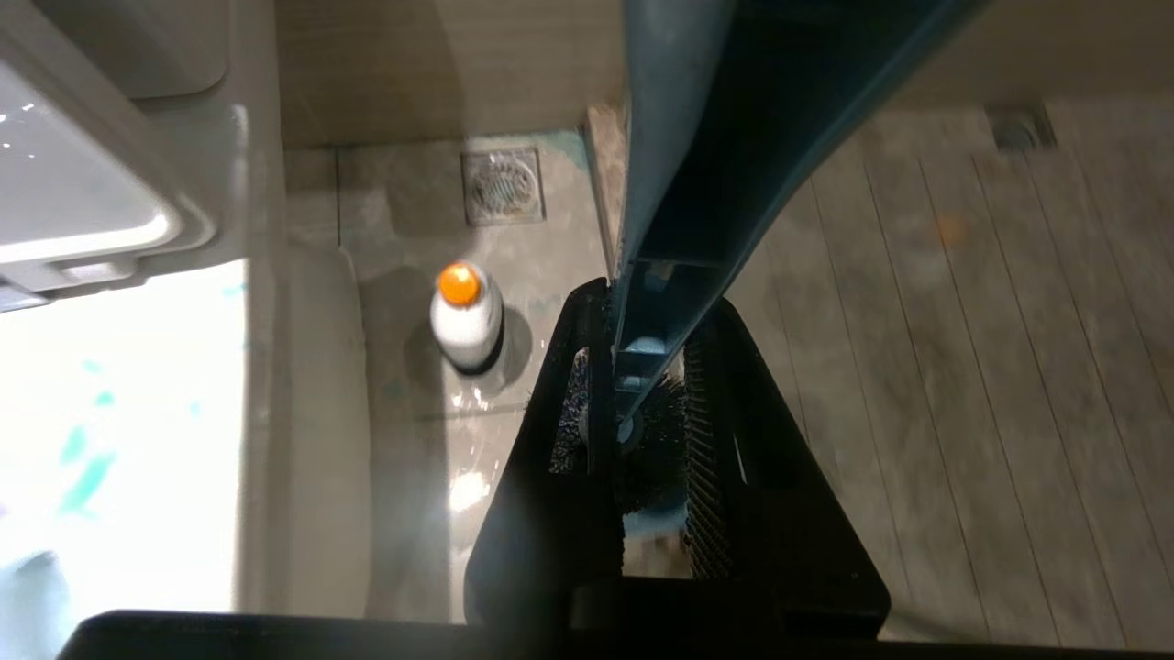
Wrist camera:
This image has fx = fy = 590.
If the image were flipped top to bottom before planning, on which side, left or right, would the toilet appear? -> Left
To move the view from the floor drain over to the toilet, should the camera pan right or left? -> Left
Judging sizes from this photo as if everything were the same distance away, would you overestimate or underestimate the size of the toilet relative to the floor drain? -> Overestimate
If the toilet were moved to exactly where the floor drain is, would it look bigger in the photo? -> No
